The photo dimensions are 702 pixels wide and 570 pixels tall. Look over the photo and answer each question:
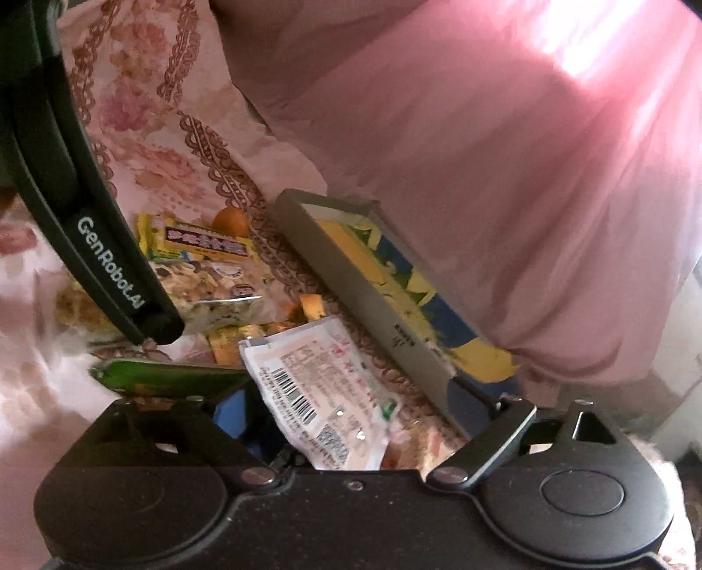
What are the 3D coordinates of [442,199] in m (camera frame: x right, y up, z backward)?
(0.170, 0.200, -0.598)

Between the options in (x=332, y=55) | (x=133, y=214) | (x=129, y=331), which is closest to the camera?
(x=129, y=331)

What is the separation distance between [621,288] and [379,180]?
50.5cm

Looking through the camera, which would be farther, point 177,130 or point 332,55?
point 332,55

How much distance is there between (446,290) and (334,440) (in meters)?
0.431

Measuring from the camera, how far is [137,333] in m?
0.109

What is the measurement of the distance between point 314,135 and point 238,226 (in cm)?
48.1

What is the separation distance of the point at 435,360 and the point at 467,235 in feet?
1.203

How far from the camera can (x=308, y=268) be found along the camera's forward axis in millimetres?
339

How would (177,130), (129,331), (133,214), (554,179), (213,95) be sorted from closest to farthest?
(129,331) → (133,214) → (177,130) → (213,95) → (554,179)

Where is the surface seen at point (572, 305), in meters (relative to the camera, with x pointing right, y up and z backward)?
(0.364, -0.004, -0.464)

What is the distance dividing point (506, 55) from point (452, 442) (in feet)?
2.357

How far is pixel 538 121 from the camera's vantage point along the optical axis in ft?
1.694

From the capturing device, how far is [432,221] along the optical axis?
593 millimetres

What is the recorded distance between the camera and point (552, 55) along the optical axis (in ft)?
1.536

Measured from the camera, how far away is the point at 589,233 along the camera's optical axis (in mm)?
440

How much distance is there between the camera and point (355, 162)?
2.104 ft

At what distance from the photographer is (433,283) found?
0.539m

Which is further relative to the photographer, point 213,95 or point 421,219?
point 421,219

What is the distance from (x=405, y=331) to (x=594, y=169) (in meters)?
0.456

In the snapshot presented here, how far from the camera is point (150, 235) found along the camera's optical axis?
20.2 centimetres

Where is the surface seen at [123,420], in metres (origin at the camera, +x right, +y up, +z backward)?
(-0.064, -0.033, -0.070)
